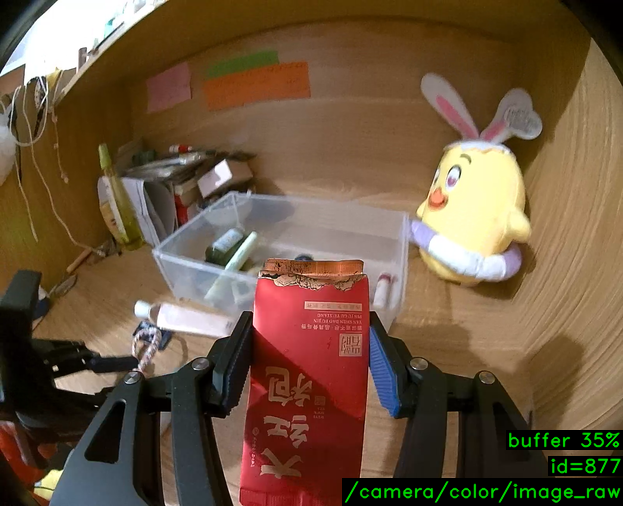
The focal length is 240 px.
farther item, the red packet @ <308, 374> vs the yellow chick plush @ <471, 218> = The yellow chick plush
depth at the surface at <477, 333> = 20.7 cm
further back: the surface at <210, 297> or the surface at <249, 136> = The surface at <249, 136>
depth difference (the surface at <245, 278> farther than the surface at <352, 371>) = 10.2 cm
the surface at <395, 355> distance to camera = 8.0 cm
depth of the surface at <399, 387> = 6.6 cm
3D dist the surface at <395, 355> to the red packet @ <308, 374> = 3.7 cm
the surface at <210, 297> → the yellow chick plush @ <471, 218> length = 28.8 cm
